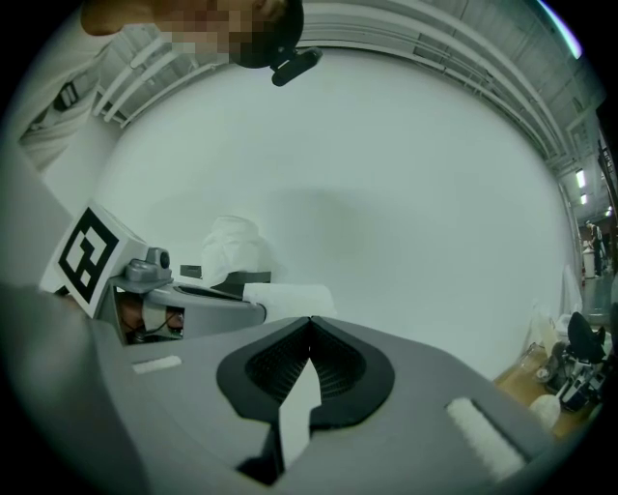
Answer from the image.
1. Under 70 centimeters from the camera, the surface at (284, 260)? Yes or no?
Yes
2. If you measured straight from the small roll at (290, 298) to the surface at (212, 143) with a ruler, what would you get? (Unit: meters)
About 0.575 meters
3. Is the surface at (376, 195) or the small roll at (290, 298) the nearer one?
The small roll at (290, 298)
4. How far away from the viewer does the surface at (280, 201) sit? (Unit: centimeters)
About 33.4 centimeters
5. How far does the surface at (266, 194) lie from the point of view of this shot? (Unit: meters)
About 0.339 meters
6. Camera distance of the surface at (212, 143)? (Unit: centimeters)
About 39.3 centimeters
